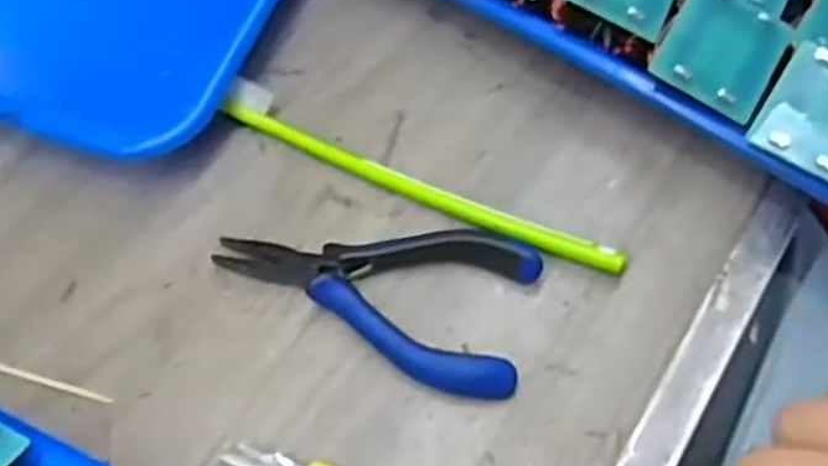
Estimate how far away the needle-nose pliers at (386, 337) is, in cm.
35.9
